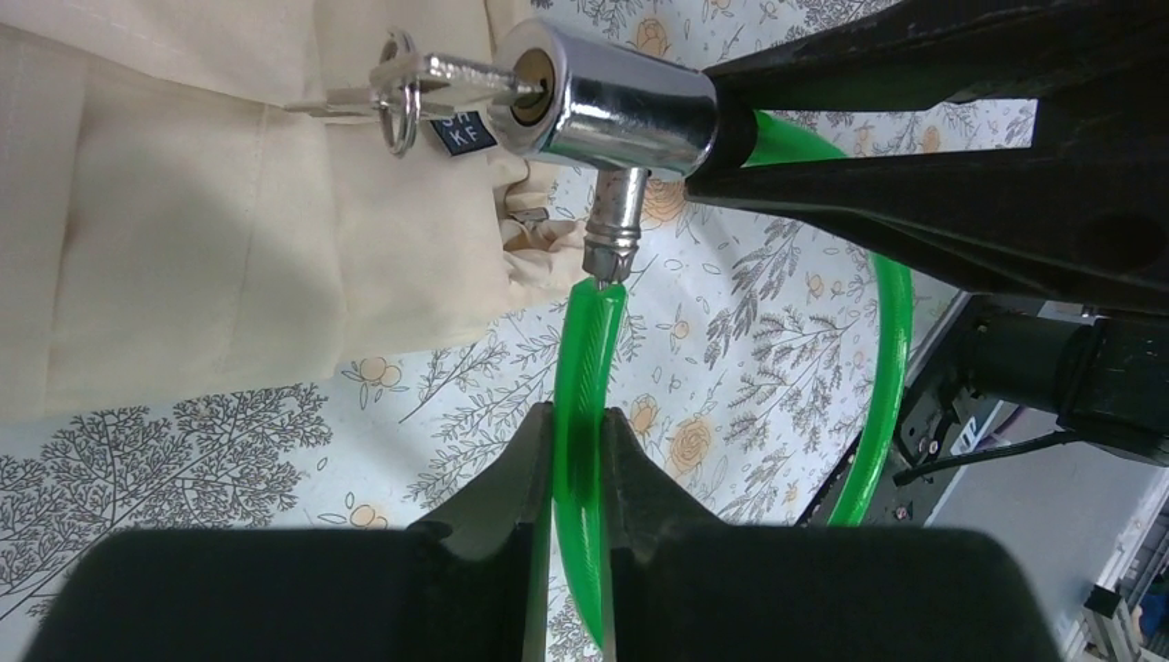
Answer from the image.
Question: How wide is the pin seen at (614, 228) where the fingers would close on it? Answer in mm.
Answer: 11 mm.

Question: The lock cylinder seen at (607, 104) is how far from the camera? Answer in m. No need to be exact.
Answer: 0.10 m.

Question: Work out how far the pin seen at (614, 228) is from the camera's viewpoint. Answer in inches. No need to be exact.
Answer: 4 in.

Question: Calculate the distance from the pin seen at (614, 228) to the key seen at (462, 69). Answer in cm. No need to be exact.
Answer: 4 cm.

